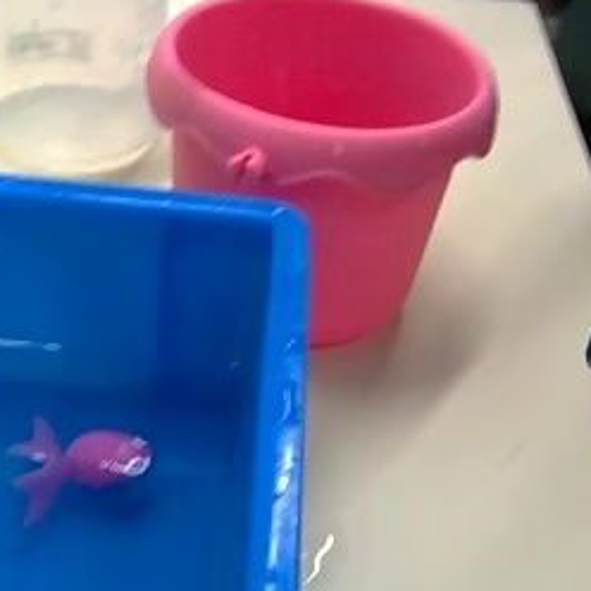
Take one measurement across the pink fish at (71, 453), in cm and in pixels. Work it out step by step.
Real size ≈ 3.2 cm
Endpoints: (14, 480), (121, 431)
Apparent size = √((121 - 14)² + (480 - 431)²) = 118 px
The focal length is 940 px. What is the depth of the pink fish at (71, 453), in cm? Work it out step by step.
Depth = focal length × real size / apparent size = 940 × 3.2 / 118 = 25.5 cm
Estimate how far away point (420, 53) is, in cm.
33.1
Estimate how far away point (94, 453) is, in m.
0.259
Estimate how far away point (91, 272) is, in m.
0.263
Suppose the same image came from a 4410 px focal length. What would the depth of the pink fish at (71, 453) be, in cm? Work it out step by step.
Depth = focal length × real size / apparent size = 4410 × 3.2 / 118 = 119.6 cm
